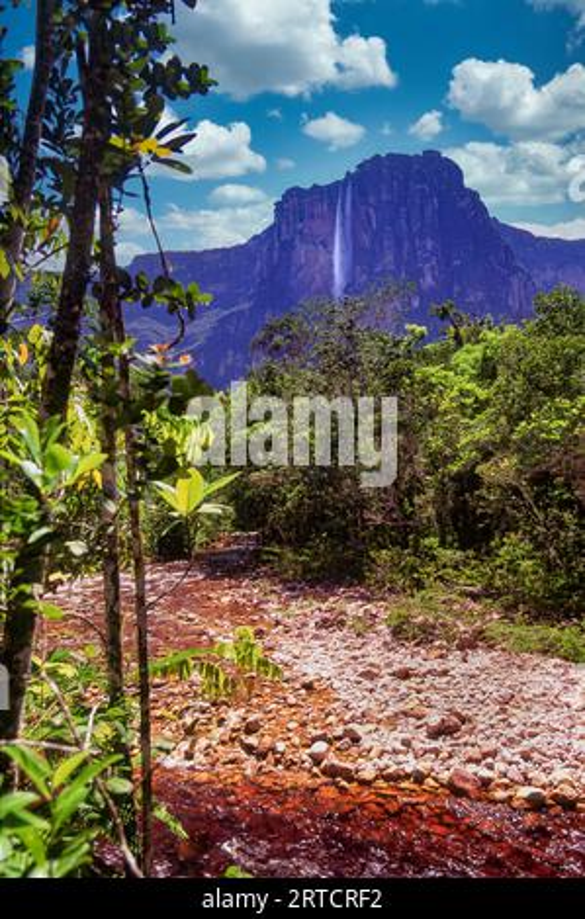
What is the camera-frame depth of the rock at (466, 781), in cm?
530.9
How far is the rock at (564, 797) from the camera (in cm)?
507.4
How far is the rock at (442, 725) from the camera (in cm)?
603.5
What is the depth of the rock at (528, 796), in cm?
506.2
